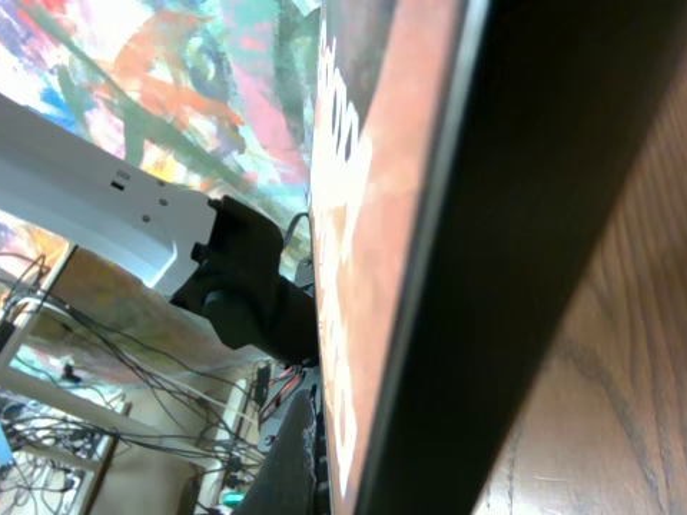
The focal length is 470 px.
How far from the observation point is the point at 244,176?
107.6 cm

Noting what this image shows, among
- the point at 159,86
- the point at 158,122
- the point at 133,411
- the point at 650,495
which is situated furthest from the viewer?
the point at 133,411

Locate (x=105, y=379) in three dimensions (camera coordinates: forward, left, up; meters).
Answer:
(2.085, 1.101, -0.565)

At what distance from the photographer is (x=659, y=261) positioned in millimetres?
293

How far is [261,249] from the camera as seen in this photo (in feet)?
1.135

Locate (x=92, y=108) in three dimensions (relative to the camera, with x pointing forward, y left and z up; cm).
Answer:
(96.8, 54.1, 32.2)

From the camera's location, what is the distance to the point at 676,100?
1.146ft

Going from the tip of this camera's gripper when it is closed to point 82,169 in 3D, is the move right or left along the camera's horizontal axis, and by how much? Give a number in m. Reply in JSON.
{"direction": "left", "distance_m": 0.154}

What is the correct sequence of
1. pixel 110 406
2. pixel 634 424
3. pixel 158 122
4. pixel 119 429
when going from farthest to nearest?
pixel 110 406 → pixel 119 429 → pixel 158 122 → pixel 634 424

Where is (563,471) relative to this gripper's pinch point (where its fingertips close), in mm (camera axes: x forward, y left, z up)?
(167, -126, -84)

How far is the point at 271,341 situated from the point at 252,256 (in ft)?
0.231

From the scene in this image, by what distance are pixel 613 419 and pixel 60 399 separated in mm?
1438

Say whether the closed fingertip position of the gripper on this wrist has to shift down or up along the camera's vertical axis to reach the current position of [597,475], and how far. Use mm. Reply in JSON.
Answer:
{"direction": "down", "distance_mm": 81}

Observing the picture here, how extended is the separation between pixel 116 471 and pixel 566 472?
220.0 centimetres

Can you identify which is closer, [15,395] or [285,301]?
[285,301]

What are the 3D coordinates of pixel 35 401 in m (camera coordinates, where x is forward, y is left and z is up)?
(1.242, 0.857, -0.400)

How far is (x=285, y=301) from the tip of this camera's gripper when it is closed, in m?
0.277

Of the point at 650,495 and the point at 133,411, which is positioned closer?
the point at 650,495

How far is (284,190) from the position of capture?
3.601ft

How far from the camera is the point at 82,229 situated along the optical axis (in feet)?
0.912

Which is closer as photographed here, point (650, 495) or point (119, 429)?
point (650, 495)

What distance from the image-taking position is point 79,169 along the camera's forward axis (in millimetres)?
272

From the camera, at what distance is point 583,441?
264 mm

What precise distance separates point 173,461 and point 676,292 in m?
1.872

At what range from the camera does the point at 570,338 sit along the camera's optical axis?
301 millimetres

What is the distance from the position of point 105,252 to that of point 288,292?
0.139m

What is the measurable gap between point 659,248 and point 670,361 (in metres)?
0.075
